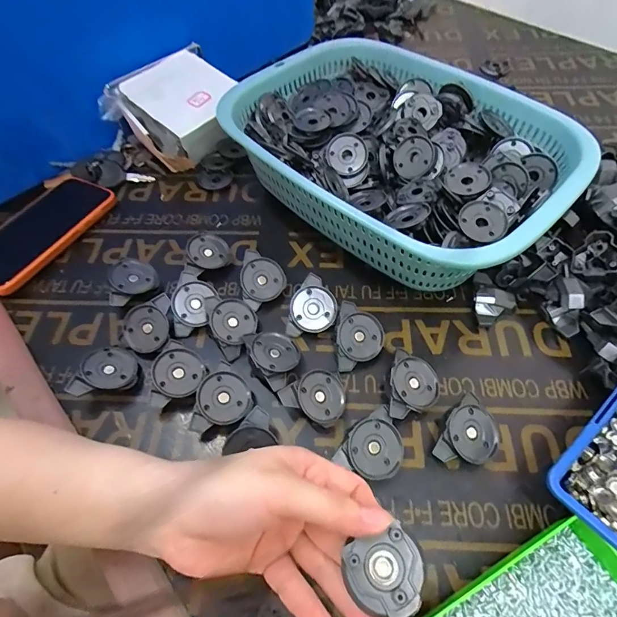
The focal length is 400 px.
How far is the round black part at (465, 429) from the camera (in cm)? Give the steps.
Endpoints: (468, 393), (468, 463)
True span: about 5.4 cm
Span in the image = 463 - 393 = 70 px
Depth = focal length * true span / span in the image = 400 * 5.4 / 70 = 30.9 cm
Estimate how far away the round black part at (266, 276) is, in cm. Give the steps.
Endpoints: (254, 250), (254, 311)
True span: about 5.9 cm
Span in the image = 311 - 250 = 61 px
Depth = focal length * true span / span in the image = 400 * 5.9 / 61 = 38.7 cm
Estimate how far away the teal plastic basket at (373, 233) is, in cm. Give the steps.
Endpoints: (243, 79), (547, 229)
True span: about 36.2 cm
Span in the image = sqrt((547 - 243)^2 + (229 - 79)^2) = 339 px
Depth = focal length * true span / span in the image = 400 * 36.2 / 339 = 42.7 cm
